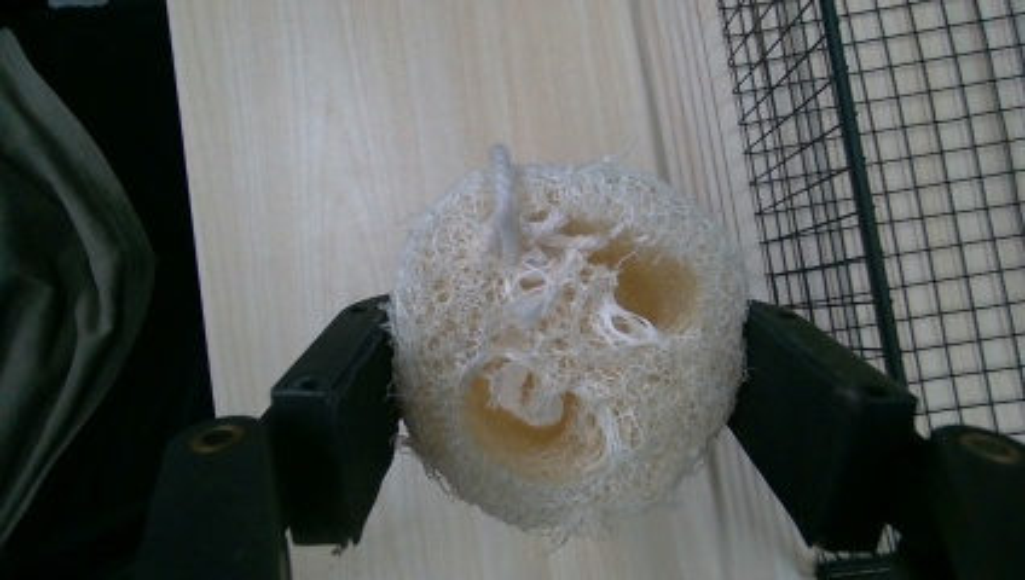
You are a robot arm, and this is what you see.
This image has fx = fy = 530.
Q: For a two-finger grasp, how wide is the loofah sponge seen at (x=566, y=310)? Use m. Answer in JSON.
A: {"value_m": 0.050}
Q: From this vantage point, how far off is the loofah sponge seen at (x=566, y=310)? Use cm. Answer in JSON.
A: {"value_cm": 6.9}
